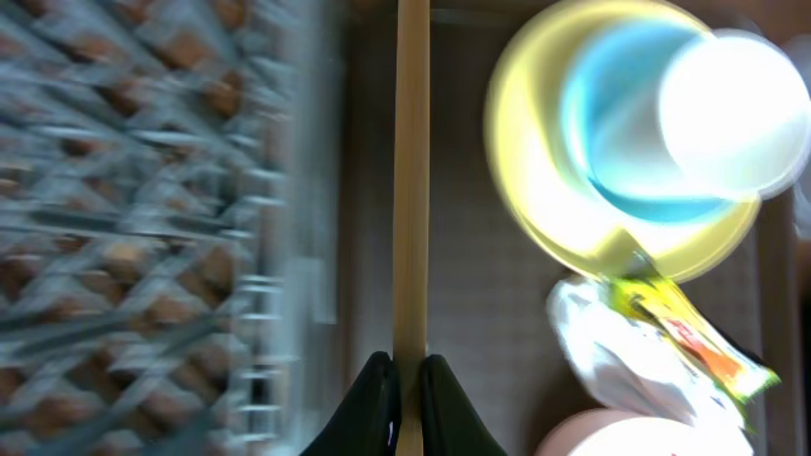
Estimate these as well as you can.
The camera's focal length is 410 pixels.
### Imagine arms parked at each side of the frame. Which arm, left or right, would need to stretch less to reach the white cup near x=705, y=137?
Right

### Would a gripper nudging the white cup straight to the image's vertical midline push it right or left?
Left

